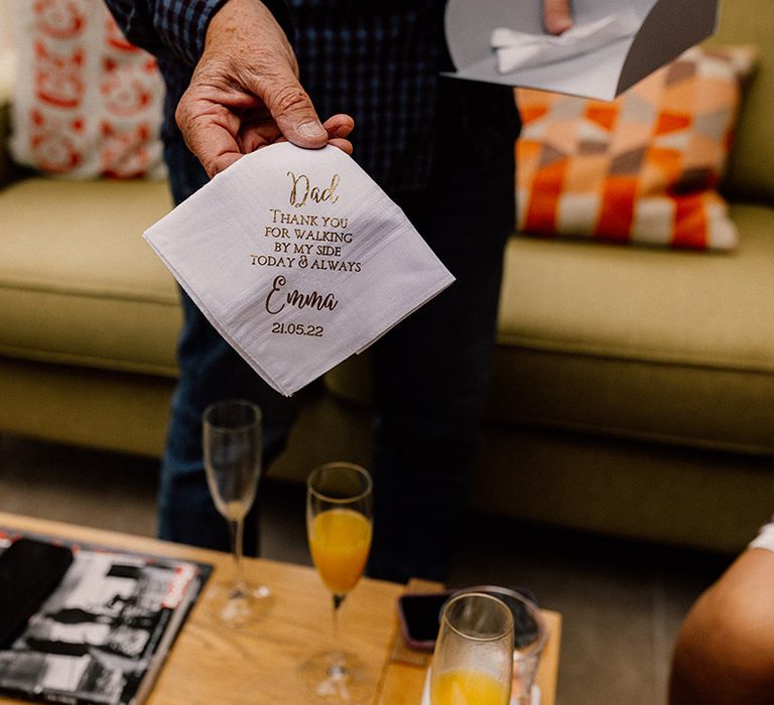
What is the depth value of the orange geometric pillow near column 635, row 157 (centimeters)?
The camera is 200.7 cm from the orange geometric pillow near column 635, row 157.
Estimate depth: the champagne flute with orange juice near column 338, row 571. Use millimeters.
Roughly 1278 mm from the viewpoint.
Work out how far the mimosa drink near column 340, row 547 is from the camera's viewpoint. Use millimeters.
Roughly 1265 mm.
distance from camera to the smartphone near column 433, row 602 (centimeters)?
Maybe 135.1 cm.
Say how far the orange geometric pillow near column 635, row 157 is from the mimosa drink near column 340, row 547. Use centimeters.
Roughly 96.5 cm in a straight line.
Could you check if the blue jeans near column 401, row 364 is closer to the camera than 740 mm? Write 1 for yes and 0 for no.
0
